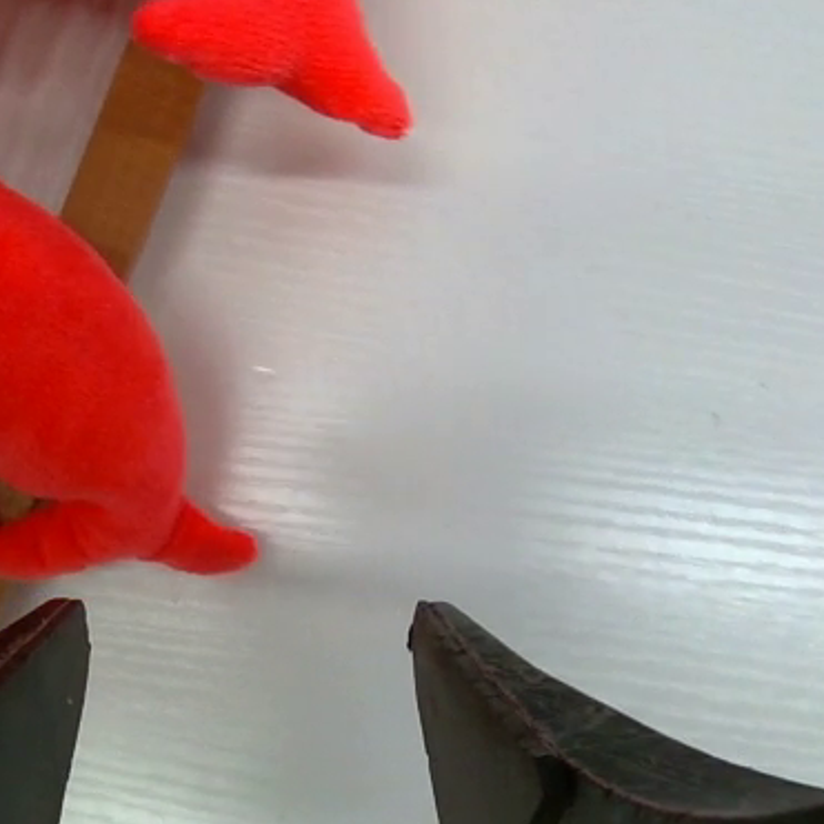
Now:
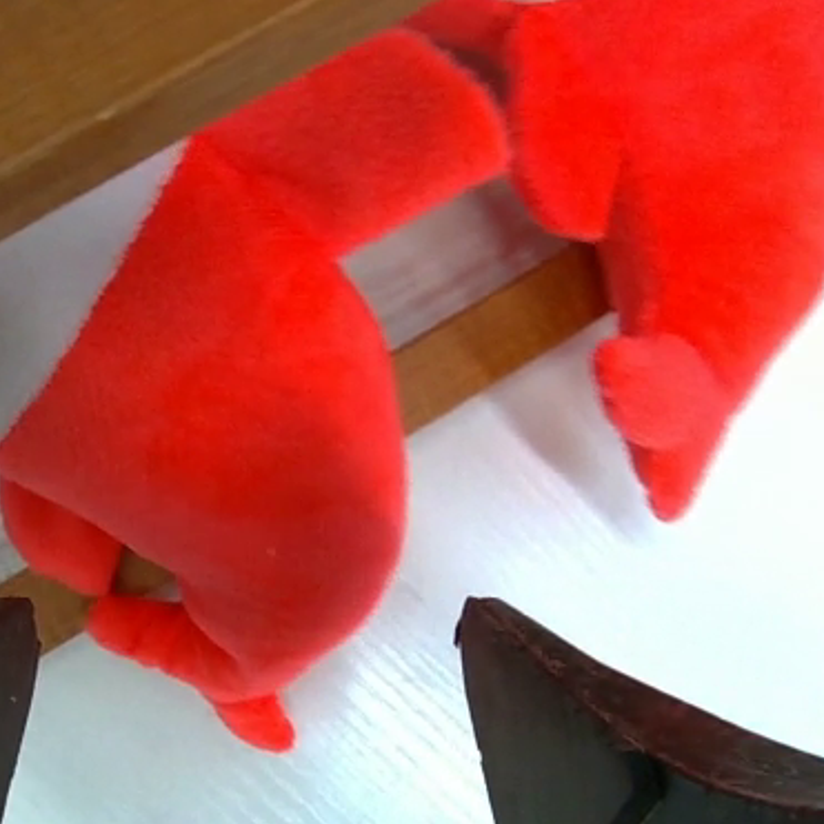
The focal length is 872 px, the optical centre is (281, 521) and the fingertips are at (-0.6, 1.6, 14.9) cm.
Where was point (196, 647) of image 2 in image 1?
[86, 525]
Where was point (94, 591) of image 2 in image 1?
out of view
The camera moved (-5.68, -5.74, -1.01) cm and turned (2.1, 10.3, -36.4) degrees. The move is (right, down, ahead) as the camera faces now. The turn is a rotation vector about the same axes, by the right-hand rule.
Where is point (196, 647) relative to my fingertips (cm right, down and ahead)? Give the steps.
Same point in image 1: (86, 525)
Lens distortion: small
Corrected for the turn = (86, 525) rotated by (-2.1, -10.3, 36.4) degrees = (-48, 383)
Shift in y = 383 - 647 = -264 px
Pixels from centre = 383 - 521 = -138 px
Depth = (focal length × move down - pixels from centre × move ahead) / shift = (872 × (-5.74) - (-138) × (-1.01)) / (-264) = (-5005.28 - 139.38) / (-264) = -5144.66 / (-264) = 19.5 cm
Right of the camera = (x - centre x) × depth / focal length = (196 - 281) × 19.5 / 872 = -1.9 cm
Down from the camera = (y - centre y) × depth / focal length = (647 - 521) × 19.5 / 872 = 2.8 cm
Offset = (right, down, depth) - fingertips = (-1.9, 2.8, 19.5) - (-0.6, 1.6, 14.9) = (-1.3, 1.2, 4.6) cm
Between the fingers? no
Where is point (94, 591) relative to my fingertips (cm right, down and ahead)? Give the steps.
Same point in image 1: out of view, so can't triangulate
Depth by eye ≈ 20.4 cm
Right of the camera = (x - centre x) × depth / focal length = (94 - 281) × 20.4 / 872 = -4.4 cm
Down from the camera = (y - centre y) × depth / focal length = (591 - 521) × 20.4 / 872 = 1.6 cm
Offset = (right, down, depth) - fingertips = (-4.4, 1.6, 20.4) - (-0.6, 1.6, 14.9) = (-3.8, 0.0, 5.5) cm
Between the fingers? no
